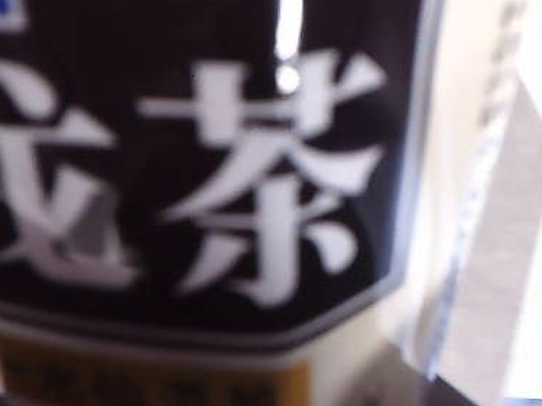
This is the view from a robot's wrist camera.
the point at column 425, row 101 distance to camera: 5.7 centimeters
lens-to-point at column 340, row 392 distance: 6.5 centimeters
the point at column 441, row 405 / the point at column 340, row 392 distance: 3.0 centimeters
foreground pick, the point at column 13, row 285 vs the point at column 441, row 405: the point at column 13, row 285
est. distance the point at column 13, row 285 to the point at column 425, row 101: 3.9 centimeters
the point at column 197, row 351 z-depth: 5.7 centimeters
